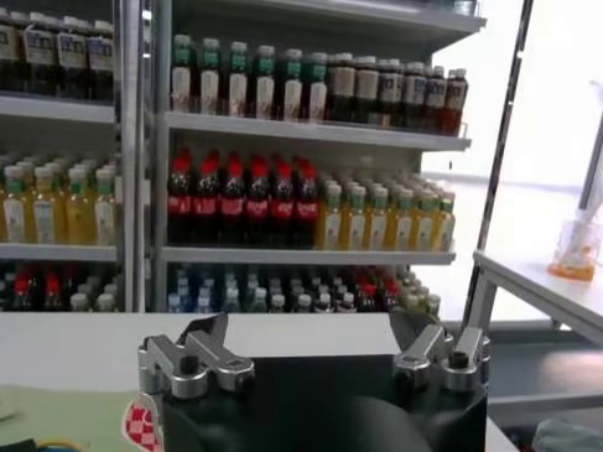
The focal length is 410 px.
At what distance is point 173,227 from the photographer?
1.117m

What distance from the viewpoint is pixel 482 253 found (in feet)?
3.629

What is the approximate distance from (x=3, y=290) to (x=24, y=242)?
0.585 feet

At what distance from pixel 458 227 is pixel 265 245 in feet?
3.572

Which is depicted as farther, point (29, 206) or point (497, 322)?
point (497, 322)

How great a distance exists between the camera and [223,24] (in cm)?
128.7

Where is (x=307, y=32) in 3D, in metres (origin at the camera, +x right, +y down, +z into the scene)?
(0.020, -0.635, 1.356)

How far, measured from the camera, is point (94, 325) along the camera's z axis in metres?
0.555

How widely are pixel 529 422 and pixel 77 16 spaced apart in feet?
6.645

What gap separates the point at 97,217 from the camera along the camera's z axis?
1.069m

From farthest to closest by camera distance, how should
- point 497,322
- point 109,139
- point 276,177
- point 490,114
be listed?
point 497,322, point 490,114, point 109,139, point 276,177

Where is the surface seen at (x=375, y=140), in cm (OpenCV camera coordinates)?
(21.3, -24.5, 118.4)

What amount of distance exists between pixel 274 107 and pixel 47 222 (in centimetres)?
66.7

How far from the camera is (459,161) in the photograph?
5.919 ft

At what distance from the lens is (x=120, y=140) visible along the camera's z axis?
3.086ft

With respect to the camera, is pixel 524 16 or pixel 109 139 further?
pixel 109 139

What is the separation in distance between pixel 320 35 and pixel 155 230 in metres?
0.840

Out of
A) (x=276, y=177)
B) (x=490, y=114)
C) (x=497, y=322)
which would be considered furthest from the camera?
(x=497, y=322)

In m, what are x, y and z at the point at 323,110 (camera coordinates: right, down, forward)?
(0.063, -0.325, 1.165)

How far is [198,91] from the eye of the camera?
109.6 cm

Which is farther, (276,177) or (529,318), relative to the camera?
(529,318)

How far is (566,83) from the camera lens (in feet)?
6.181

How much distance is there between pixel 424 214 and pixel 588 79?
1.334 meters
